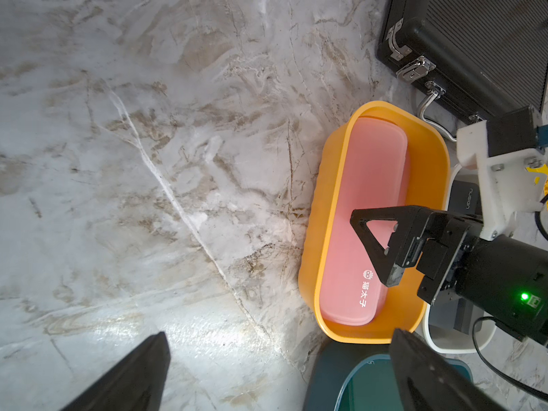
Distance of the point at (471, 283) relative to the point at (215, 255) (millimeters)? Roughly is fine.
Answer:
231 mm.
Tell me the distance from the viewpoint to the point at (116, 100). (Unit: millimeters) Roughly is fine.
Answer:
220 mm.
Need to know the nearer one: the point at (378, 260) or the point at (335, 324).
Answer:
The point at (378, 260).
